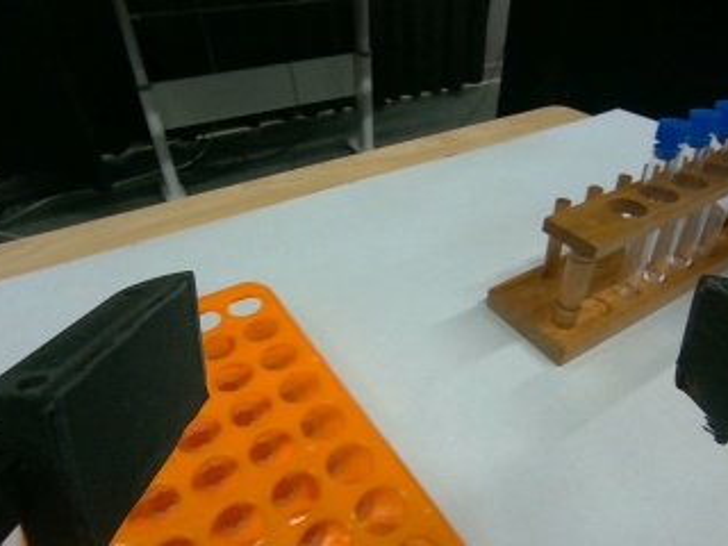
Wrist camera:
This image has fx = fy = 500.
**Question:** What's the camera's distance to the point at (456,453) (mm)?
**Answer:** Somewhere near 244 mm.

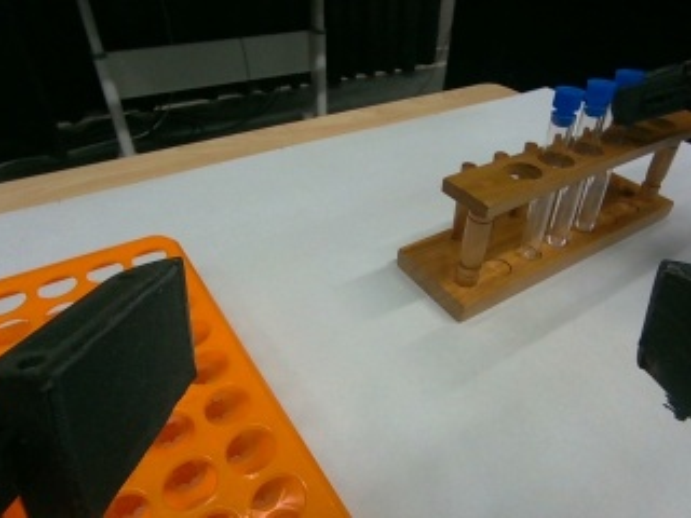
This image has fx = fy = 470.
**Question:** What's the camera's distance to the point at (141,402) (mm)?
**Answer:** Somewhere near 76 mm.

